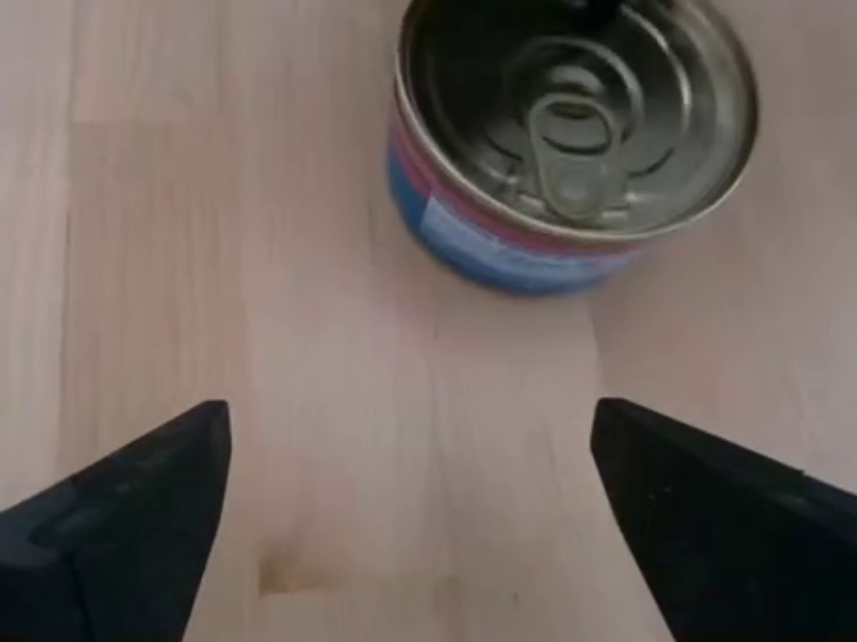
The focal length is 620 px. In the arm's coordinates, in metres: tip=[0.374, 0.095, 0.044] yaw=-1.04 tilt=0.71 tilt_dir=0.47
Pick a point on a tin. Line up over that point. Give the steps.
Tin: pixel (575, 130)
Spot straight below the gripper: (390, 471)
Gap right in the image ≈ 0.040 m
Gap up in the image ≈ 0.072 m
Image right, in the arm's axes = (cos(yaw), sin(yaw)) = (cos(-1.04), sin(-1.04)) = (0.506, -0.862)
Image up, in the arm's axes = (-sin(yaw), cos(yaw)) = (0.862, 0.506)
Move = gap right × image right + gap up × image up = 0.040 × (0.506, -0.862) + 0.072 × (0.862, 0.506) = (0.082, 0.002) m
Target = tip + move = (0.374, 0.095) + (0.082, 0.002) = (0.456, 0.097) m
Distance to move = √(0.082² + 0.002²) = 0.082 m
Lined up to begin with (within 0.02 m)? 0.082 ≥ 0.02, so no
